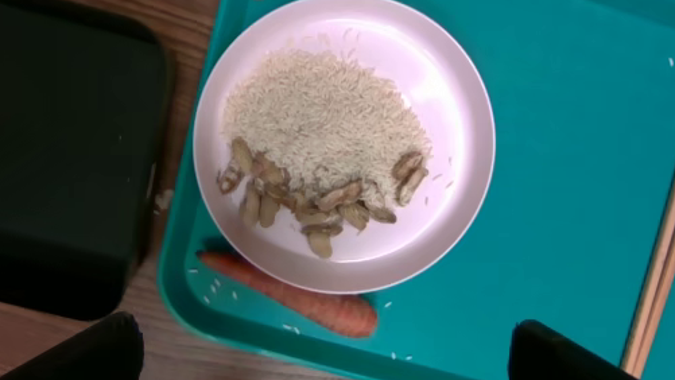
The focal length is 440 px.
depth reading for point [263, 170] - 28.0cm
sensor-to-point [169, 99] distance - 27.7cm
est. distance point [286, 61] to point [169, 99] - 8.0cm
